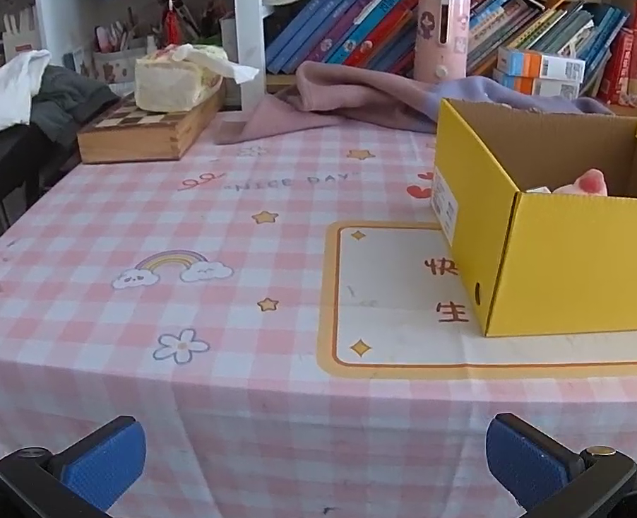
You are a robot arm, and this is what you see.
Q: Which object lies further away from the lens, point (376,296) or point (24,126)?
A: point (24,126)
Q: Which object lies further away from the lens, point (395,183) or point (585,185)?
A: point (395,183)
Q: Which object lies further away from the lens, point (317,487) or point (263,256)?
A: point (263,256)
